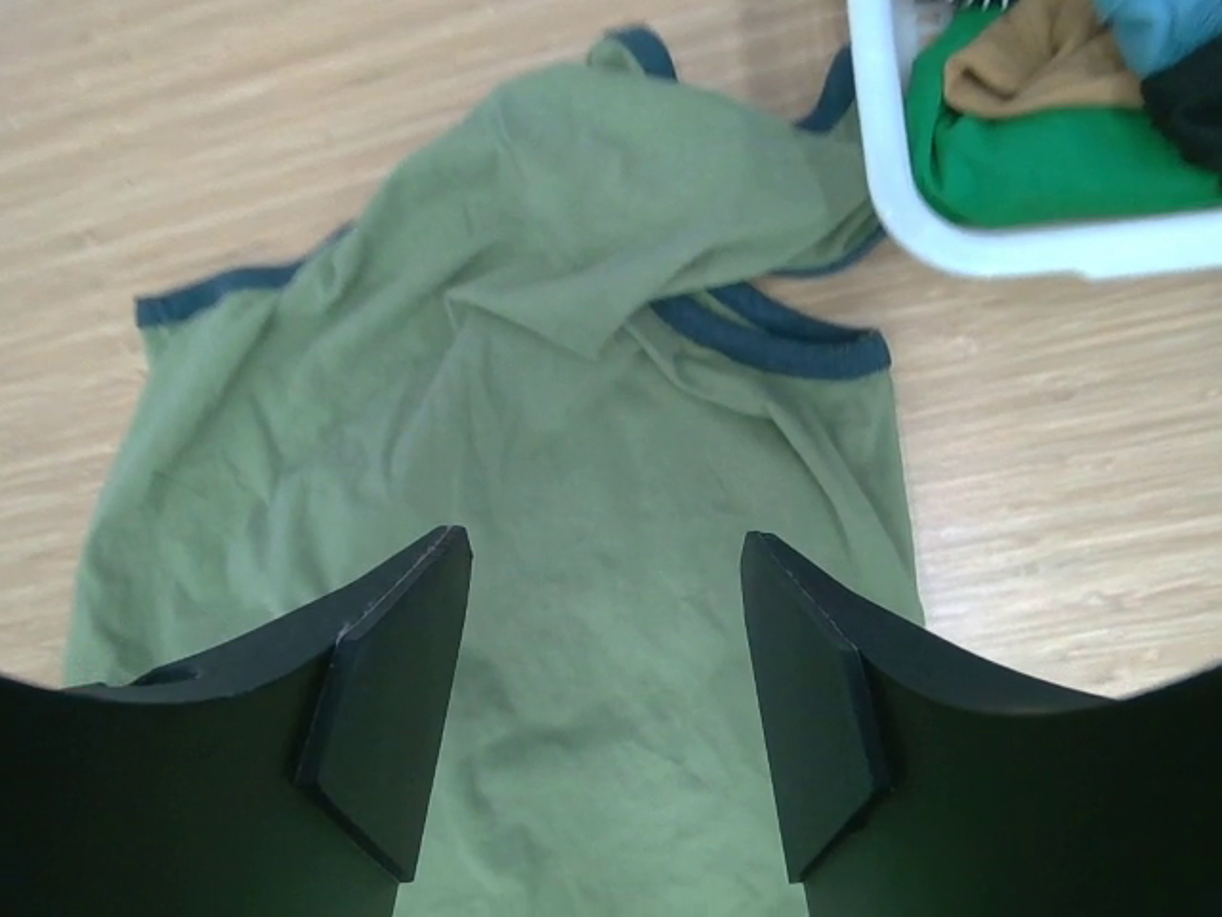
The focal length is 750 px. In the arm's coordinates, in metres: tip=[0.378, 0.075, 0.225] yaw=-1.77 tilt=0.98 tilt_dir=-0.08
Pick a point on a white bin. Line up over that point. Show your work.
White bin: at (898, 201)
Spot straight below the gripper: (684, 536)
Gap right in the picture ~ 0.078 m
Gap up in the picture ~ 0.110 m
Picture right, in the arm's axes = (cos(yaw), sin(yaw)) = (cos(-1.77), sin(-1.77)) = (-0.198, -0.980)
Picture up, in the arm's axes = (-sin(yaw), cos(yaw)) = (0.980, -0.198)
Move = gap right * picture right + gap up * picture up = 0.078 * (-0.198, -0.980) + 0.110 * (0.980, -0.198) = (0.092, -0.098) m
Goal = tip + move = (0.378, 0.075) + (0.092, -0.098) = (0.470, -0.023) m
Distance to move = sqrt(0.092**2 + (-0.098)**2) = 0.134 m
Already lined up (within 0.02 m)? 0.134 >= 0.02, so no
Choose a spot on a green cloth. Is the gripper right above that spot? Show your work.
Green cloth: at (464, 363)
Spot straight below the gripper: (684, 536)
Gap right in the picture ~ -0.108 m
Gap up in the picture ~ 0.084 m
Picture right, in the arm's axes = (cos(yaw), sin(yaw)) = (cos(-1.77), sin(-1.77)) = (-0.198, -0.980)
Picture up, in the arm's axes = (-sin(yaw), cos(yaw)) = (0.980, -0.198)
Move = gap right * picture right + gap up * picture up = -0.108 * (-0.198, -0.980) + 0.084 * (0.980, -0.198) = (0.104, 0.089) m
Goal = tip + move = (0.378, 0.075) + (0.104, 0.089) = (0.482, 0.164) m
Distance to move = sqrt(0.104**2 + 0.089**2) = 0.137 m
Lined up (within 0.02 m)? 0.137 >= 0.02, so no
